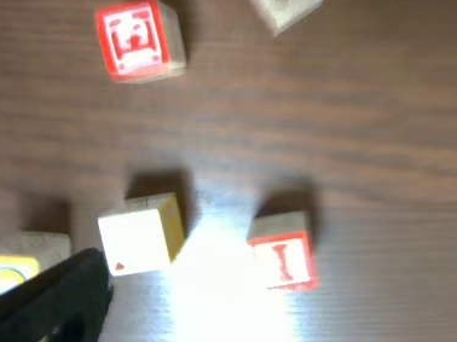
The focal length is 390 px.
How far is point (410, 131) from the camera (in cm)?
21.2
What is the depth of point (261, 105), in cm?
21.1
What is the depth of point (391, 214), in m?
0.217
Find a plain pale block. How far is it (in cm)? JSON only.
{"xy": [30, 250], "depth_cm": 19.8}
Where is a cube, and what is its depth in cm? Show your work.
Position in the image: (281, 243)
Edges: (275, 215), (287, 289)
Size in pixels = √((287 - 275)² + (289 - 215)²) = 75 px
Physical size ≈ 3.8 cm
Distance = focal length × physical size / size in pixels = 390 × 3.8 / 75 = 19.8 cm
